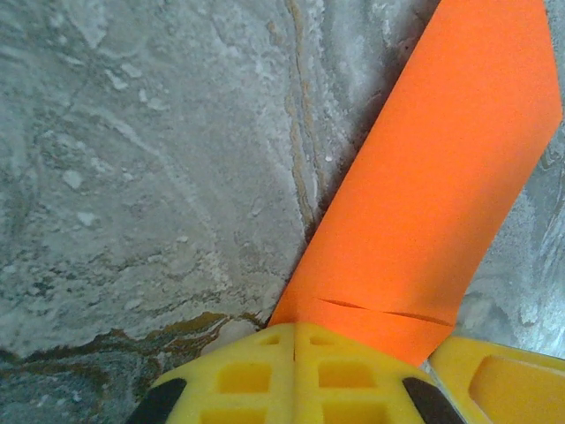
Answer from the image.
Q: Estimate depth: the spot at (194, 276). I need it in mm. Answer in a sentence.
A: The estimated depth of the spot at (194, 276) from the camera is 73 mm.
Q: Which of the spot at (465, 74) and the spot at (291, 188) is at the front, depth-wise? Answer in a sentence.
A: Of the spot at (465, 74) and the spot at (291, 188), the lower depth value goes to the spot at (291, 188).
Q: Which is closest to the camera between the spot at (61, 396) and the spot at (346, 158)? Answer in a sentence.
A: From the camera's viewpoint, the closer of the spot at (61, 396) and the spot at (346, 158) is the spot at (61, 396).
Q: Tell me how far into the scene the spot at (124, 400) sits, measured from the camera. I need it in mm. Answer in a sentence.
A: The distance from the camera to the spot at (124, 400) is 71 mm.
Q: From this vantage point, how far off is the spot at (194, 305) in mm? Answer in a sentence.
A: In this image, the depth of the spot at (194, 305) is roughly 74 mm.
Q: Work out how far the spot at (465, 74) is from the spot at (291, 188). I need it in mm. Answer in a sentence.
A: The distance separating the spot at (465, 74) and the spot at (291, 188) is roughly 66 mm.
